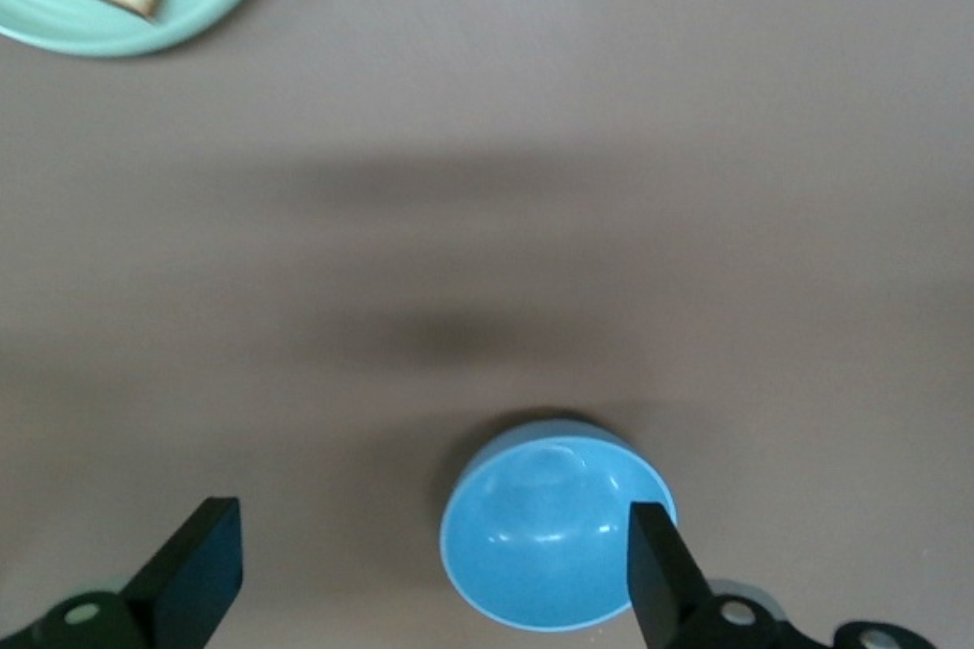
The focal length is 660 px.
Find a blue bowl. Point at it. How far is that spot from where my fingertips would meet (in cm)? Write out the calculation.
Where the fingertips would meet: pixel (438, 514), depth ≈ 16.4 cm
Blue bowl: pixel (536, 514), depth ≈ 41.4 cm
Forward = object depth - fingertip depth = 41.4 - 16.4 = 25.0 cm
Right of the fingertips ≈ 4.6 cm
Down from the fingertips ≈ 9.4 cm
Total distance = √(forward² + right² + down²) = √(25.0² + 4.6² + 9.4²) = 27.1 cm
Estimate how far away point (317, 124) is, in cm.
34.6
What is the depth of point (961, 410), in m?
0.422
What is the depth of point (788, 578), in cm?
45.6
